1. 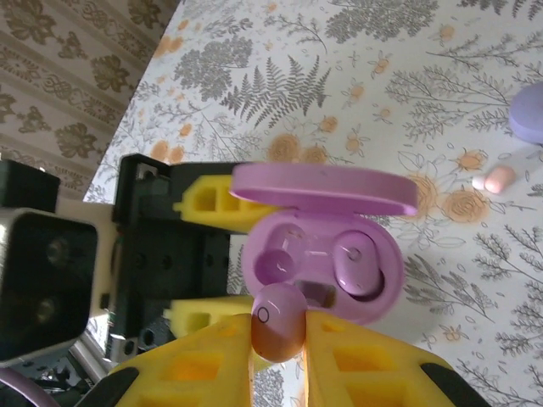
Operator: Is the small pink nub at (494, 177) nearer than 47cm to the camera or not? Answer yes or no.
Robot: yes
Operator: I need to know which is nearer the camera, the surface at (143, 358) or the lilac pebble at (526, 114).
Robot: the surface at (143, 358)
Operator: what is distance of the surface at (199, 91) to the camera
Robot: 48.3cm
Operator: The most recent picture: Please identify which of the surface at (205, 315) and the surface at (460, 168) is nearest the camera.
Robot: the surface at (205, 315)
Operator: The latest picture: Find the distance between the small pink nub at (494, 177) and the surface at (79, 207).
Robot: 26.7cm
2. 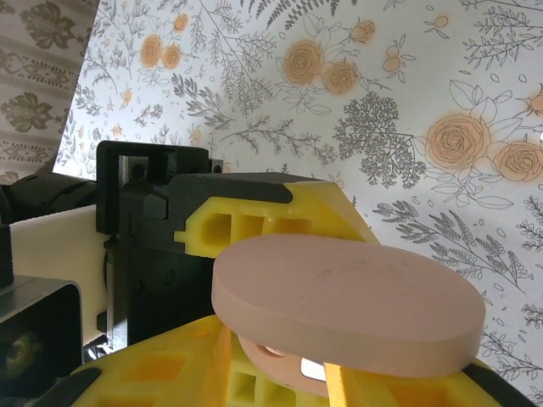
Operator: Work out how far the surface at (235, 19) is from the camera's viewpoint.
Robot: 33.8cm
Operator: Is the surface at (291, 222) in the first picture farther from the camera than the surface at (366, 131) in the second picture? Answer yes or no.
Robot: no
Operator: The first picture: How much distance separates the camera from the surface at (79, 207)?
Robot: 13.9cm
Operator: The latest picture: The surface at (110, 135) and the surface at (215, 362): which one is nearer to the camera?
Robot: the surface at (215, 362)
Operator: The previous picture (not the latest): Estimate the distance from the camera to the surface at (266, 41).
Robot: 43.9cm
